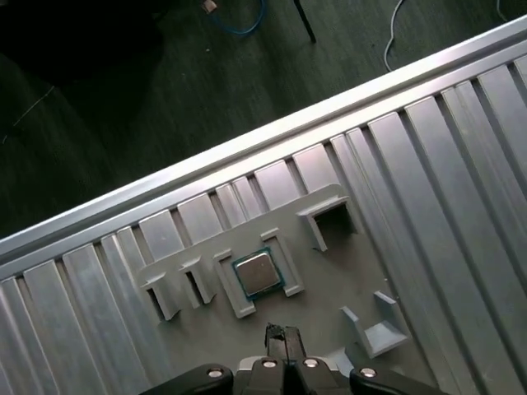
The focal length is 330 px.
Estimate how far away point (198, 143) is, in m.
1.15
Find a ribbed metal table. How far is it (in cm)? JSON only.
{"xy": [461, 164], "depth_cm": 31.2}
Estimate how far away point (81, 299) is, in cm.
30.3
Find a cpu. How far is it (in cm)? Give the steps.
Location: (257, 274)
Edges: (249, 255), (265, 291)
Size in pixels = sqrt((265 - 249)^2 + (291 - 255)^2) = 39 px
Actual size: about 3.4 cm
Depth = focal length * actual size / size in pixels = 330 * 3.4 / 39 = 28.8 cm
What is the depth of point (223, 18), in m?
1.19
